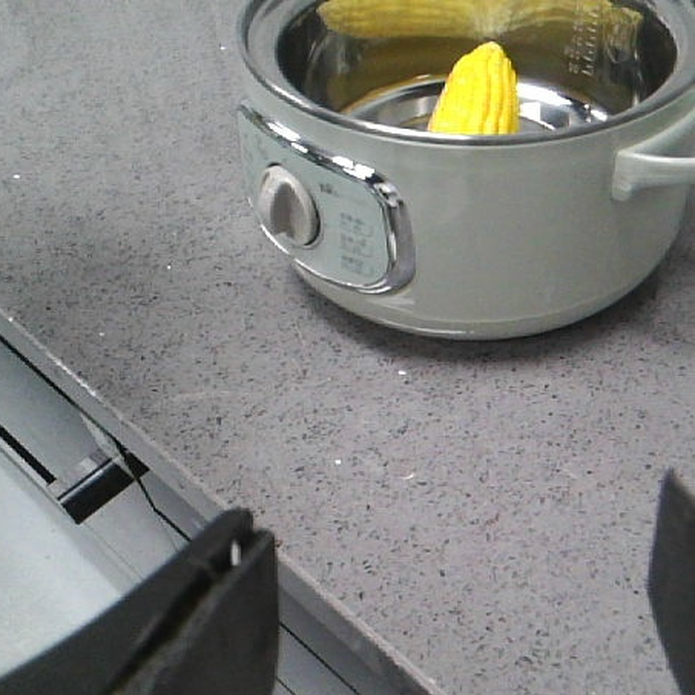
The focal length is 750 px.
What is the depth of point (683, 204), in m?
0.395
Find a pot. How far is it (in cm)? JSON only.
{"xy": [496, 229], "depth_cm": 33.4}
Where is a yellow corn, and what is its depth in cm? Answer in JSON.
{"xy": [477, 92], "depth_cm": 41.8}
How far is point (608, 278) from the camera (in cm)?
37.7
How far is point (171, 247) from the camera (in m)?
0.472
